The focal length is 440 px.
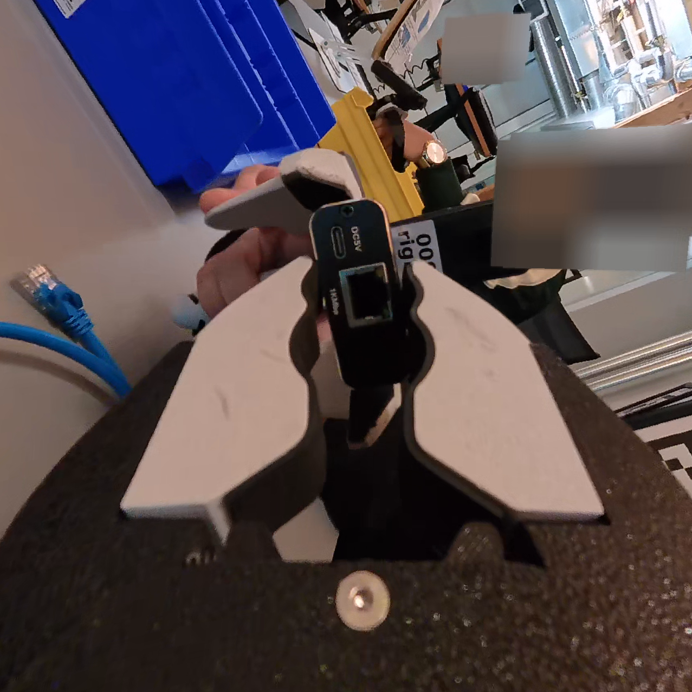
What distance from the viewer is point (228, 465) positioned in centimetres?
7.1

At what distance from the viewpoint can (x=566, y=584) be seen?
0.173 ft

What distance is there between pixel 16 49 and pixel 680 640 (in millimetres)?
367

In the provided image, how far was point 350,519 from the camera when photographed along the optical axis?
36.2 cm

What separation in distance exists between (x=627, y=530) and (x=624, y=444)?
16 millimetres

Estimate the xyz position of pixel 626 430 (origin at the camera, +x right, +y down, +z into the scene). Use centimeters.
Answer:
(4.8, 1.4, 7.3)

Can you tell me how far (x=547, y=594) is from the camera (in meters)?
0.05

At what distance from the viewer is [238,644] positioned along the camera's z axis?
5.0 centimetres

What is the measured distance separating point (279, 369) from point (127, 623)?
45 mm

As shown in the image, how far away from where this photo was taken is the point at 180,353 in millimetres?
92

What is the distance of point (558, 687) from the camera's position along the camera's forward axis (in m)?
0.05

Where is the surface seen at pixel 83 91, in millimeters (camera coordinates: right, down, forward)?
(-174, -171, 281)

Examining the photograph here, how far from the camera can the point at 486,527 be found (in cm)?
6.2

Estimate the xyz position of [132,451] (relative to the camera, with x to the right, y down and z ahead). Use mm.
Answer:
(-34, 16, 74)

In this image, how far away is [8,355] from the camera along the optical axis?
0.637 feet
